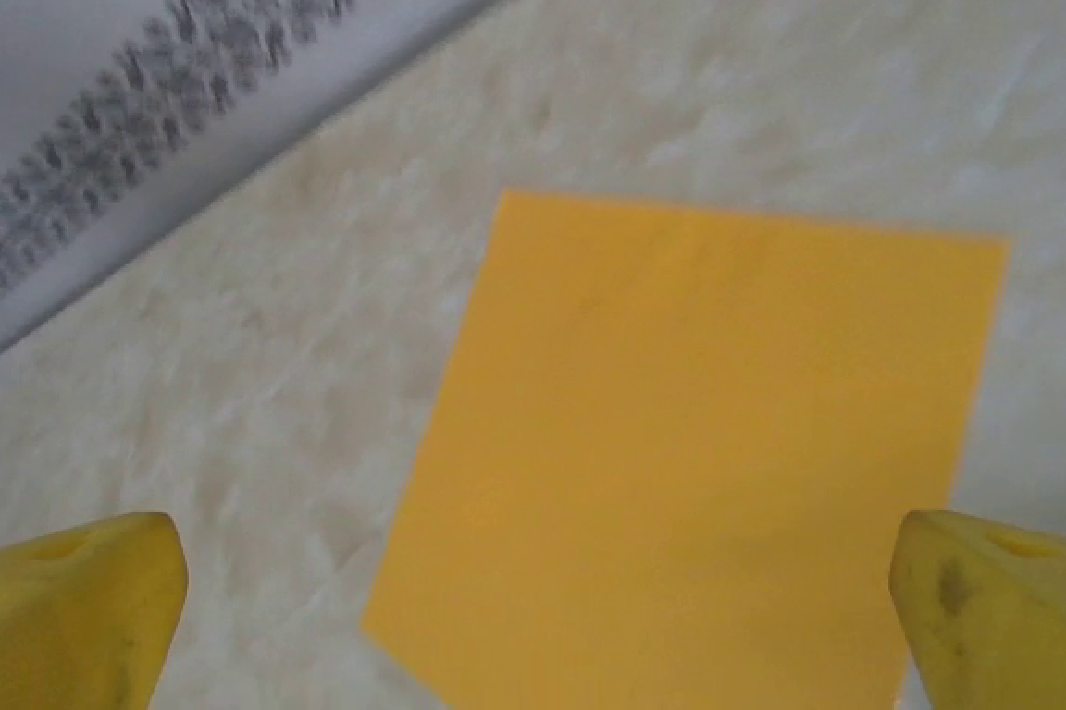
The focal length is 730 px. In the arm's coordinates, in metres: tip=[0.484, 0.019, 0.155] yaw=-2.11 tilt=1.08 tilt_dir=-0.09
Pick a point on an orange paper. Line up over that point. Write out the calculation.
Orange paper: pixel (696, 415)
Going straight down, the gripper lands at: (869, 594)
Error right in the picture ≈ -0.043 m
Error up in the picture ≈ 0.056 m
Picture right, in the arm's axes = (cos(yaw), sin(yaw)) = (cos(-2.11), sin(-2.11)) = (-0.513, -0.858)
Picture up, in the arm's axes = (-sin(yaw), cos(yaw)) = (0.858, -0.513)
Move = error right × picture right + error up × picture up = -0.043 × (-0.513, -0.858) + 0.056 × (0.858, -0.513) = (0.070, 0.008) m
Target = tip + move = (0.484, 0.019) + (0.070, 0.008) = (0.554, 0.027) m
Length of the move = √(0.070² + 0.008²) = 0.070 m
Lined up already (within 0.02 m)? 0.070 ≥ 0.02, so no
